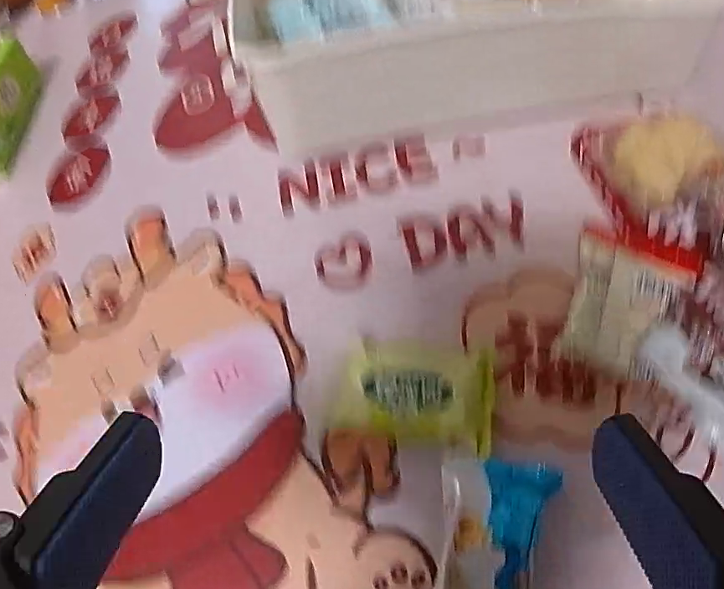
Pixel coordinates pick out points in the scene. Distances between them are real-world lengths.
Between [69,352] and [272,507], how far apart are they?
0.15 meters

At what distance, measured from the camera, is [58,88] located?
392mm

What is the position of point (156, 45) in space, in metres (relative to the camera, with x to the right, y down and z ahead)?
(-0.186, -0.221, 0.397)

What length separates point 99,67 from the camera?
1.297 feet

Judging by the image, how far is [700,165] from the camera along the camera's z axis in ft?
0.77

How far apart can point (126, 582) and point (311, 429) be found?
120 mm

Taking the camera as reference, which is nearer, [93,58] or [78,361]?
[78,361]

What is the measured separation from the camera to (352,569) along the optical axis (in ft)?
0.64

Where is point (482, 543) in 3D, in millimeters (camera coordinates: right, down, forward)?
(45, 94, 175)

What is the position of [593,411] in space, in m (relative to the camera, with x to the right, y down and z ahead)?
(0.106, 0.054, 0.215)

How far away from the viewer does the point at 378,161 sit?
0.976ft

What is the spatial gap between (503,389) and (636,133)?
166mm

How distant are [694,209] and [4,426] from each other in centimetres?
42.5

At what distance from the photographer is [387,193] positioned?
0.28 metres

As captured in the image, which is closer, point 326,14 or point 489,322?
point 489,322

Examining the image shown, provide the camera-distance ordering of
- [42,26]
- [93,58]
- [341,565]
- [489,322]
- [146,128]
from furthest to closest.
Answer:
[42,26] → [93,58] → [146,128] → [489,322] → [341,565]

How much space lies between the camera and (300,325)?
0.827 feet

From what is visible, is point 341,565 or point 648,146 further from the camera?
point 648,146

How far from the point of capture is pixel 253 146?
0.32 m

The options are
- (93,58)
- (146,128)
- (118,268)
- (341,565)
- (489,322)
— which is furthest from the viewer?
(93,58)

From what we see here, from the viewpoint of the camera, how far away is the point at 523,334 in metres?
0.24

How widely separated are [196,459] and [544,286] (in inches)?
7.44

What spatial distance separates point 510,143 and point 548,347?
0.13 meters
